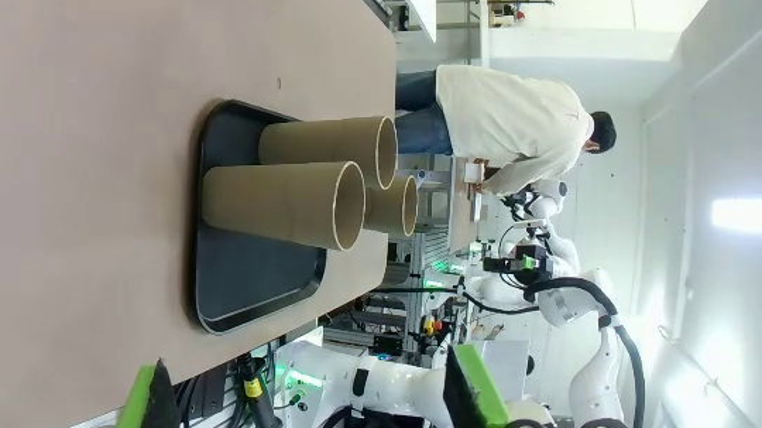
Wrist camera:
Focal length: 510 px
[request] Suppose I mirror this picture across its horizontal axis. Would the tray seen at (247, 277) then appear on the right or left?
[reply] left
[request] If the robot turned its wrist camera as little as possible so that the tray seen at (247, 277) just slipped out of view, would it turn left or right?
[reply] right
